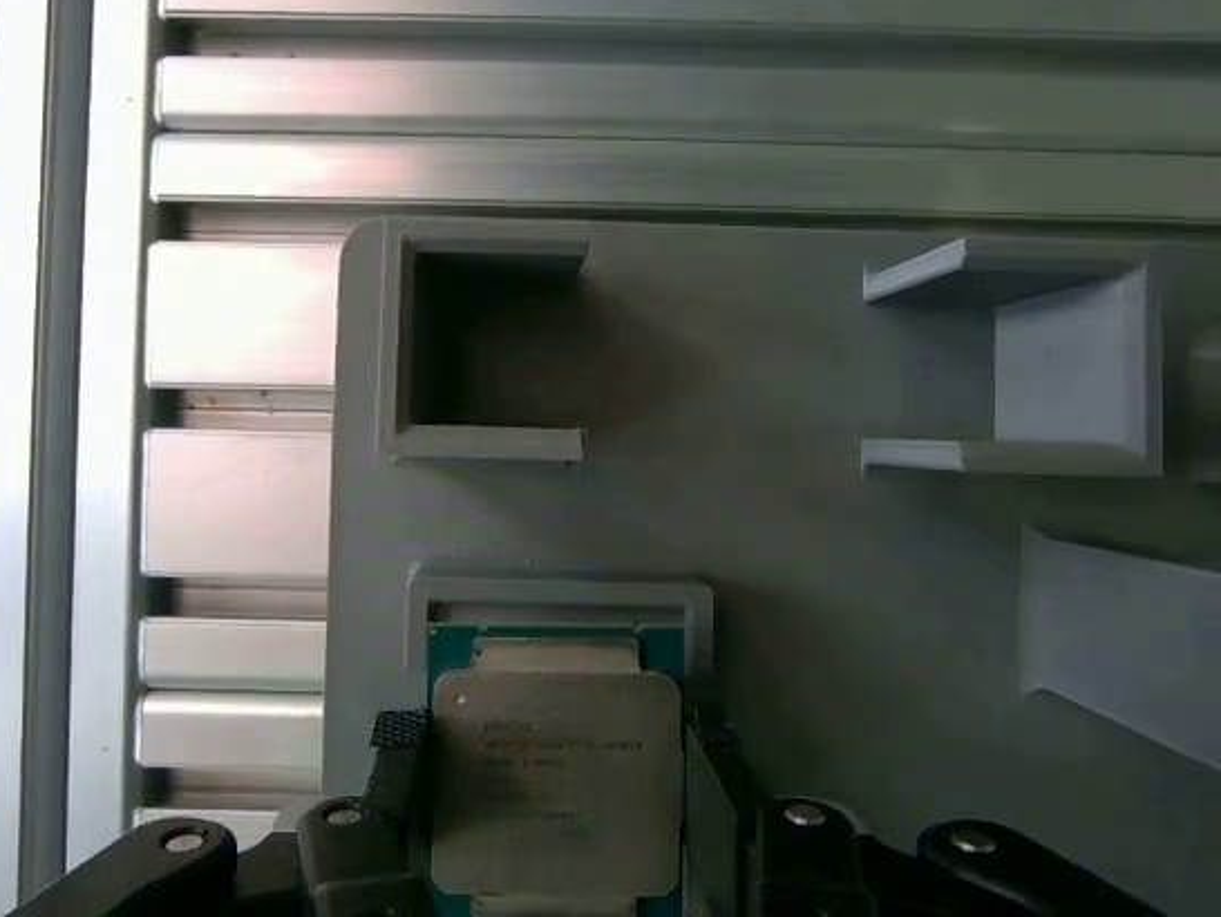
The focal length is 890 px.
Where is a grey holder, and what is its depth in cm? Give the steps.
Pixel: (1070, 352)
Endpoints: (1011, 472), (1014, 239)
Apparent span = √((1014 − 1011)² + (472 − 239)²) = 233 px
Real span ≈ 3.8 cm
Distance from the camera = focal length × real span / apparent span = 890 × 3.8 / 233 = 14.5 cm
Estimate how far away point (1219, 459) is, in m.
0.177
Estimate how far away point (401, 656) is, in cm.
17.8
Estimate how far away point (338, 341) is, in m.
0.183
